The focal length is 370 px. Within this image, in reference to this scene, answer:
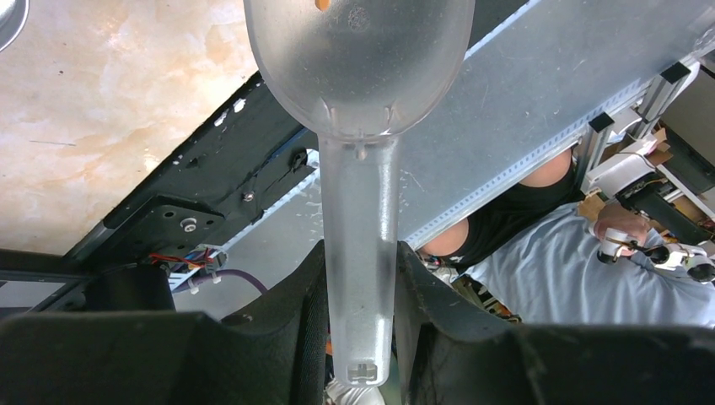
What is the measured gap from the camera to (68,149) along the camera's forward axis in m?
0.211

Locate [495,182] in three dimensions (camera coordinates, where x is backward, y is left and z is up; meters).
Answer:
(-0.640, -0.232, 0.035)

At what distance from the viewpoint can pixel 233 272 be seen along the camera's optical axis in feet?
1.309

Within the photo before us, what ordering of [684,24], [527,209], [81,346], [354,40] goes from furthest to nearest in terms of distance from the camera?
[527,209], [684,24], [354,40], [81,346]

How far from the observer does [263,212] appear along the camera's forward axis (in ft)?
1.162

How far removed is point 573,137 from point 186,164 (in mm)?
640

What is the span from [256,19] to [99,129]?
0.173 m

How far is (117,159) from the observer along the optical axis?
234 mm

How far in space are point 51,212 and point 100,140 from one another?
0.073 meters

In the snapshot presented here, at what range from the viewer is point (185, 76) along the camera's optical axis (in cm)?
20.9

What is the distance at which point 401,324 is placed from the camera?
0.349 feet

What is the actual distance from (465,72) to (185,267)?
33.4cm

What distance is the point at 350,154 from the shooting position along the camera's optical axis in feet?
0.347

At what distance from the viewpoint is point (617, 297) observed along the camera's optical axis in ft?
2.777

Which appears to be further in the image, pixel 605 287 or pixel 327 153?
pixel 605 287

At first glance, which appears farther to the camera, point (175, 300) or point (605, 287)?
point (605, 287)

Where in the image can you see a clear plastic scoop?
(357, 68)

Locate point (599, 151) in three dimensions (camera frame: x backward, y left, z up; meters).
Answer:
(-0.720, -0.471, 0.102)
